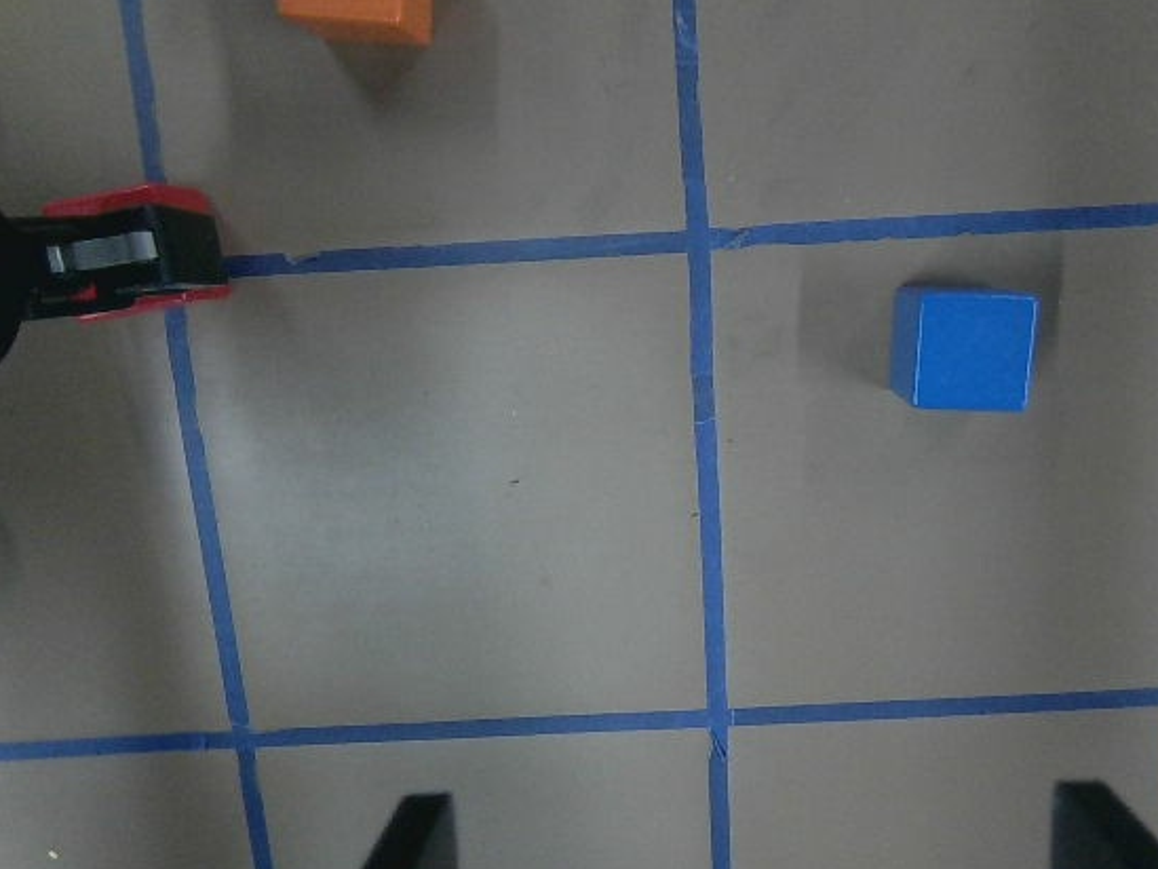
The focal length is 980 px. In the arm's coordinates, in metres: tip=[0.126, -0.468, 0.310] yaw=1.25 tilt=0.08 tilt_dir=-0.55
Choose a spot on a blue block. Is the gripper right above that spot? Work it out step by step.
Blue block: at (962, 340)
Going straight down, the gripper lands at: (713, 467)
Gap right in the image ≈ 0.104 m
Gap up in the image ≈ 0.062 m
Image right, in the arm's axes = (cos(yaw), sin(yaw)) = (cos(1.25), sin(1.25)) = (0.315, 0.949)
Image up, in the arm's axes = (-sin(yaw), cos(yaw)) = (-0.949, 0.315)
Move = gap right × image right + gap up × image up = 0.104 × (0.315, 0.949) + 0.062 × (-0.949, 0.315) = (-0.026, 0.118) m
Target = tip + move = (0.126, -0.468) + (-0.026, 0.118) = (0.100, -0.350) m
Distance to move = √((-0.026)² + 0.118²) = 0.121 m
Lined up (within 0.02 m)? 0.121 ≥ 0.02, so no
